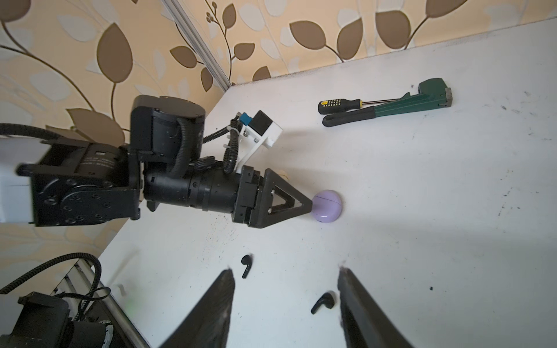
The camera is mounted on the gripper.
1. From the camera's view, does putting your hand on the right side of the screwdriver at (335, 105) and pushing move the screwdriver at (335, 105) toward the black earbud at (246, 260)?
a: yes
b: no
a: yes
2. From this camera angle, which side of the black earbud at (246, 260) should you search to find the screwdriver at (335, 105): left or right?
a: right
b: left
a: right
